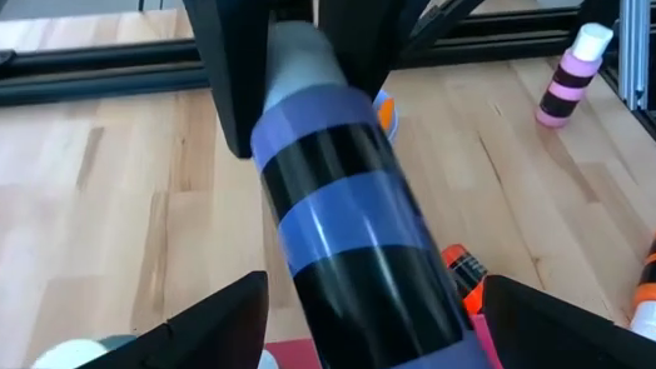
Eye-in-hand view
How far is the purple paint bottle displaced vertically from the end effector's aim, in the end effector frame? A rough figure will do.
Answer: 63 mm up.
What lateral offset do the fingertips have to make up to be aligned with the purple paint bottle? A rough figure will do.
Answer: 209 mm to the right.
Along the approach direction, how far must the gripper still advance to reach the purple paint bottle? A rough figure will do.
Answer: 300 mm.
